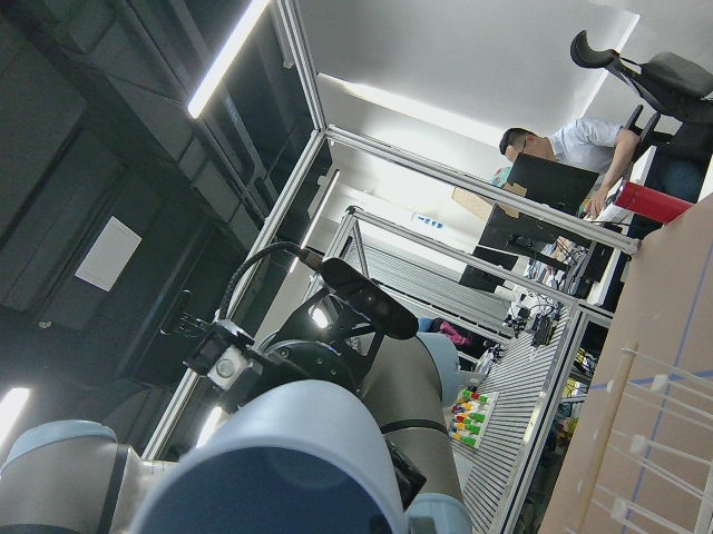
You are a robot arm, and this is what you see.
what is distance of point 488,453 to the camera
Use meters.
2.19m
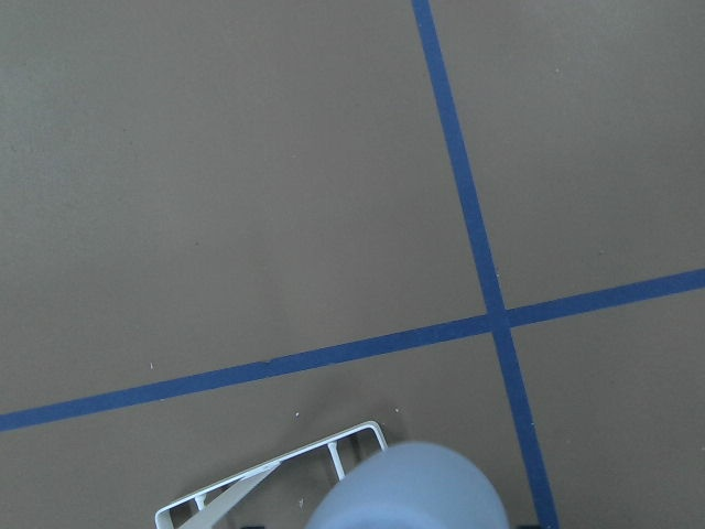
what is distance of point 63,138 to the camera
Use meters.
0.34m
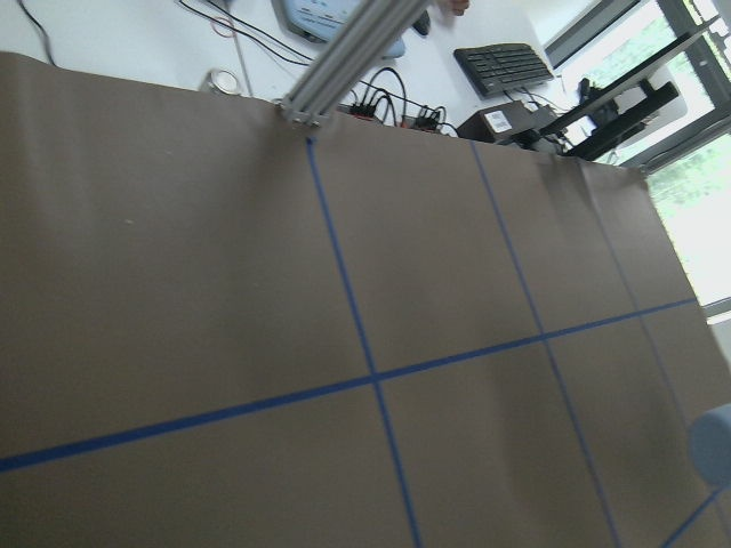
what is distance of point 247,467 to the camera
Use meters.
0.52m
